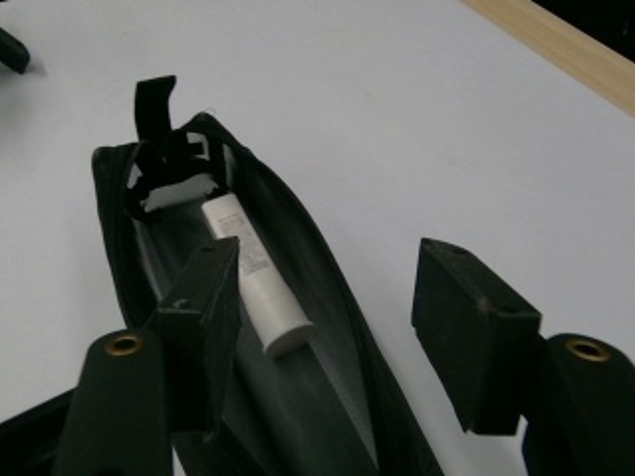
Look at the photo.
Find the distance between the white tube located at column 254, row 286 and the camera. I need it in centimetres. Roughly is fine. 21 cm.
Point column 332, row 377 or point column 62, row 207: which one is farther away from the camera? Point column 62, row 207.
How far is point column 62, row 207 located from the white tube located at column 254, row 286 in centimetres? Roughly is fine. 14 cm.
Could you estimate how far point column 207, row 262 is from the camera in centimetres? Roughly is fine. 9 cm.
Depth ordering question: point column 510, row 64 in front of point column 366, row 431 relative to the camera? No.
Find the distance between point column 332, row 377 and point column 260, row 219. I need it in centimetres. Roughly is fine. 9 cm.
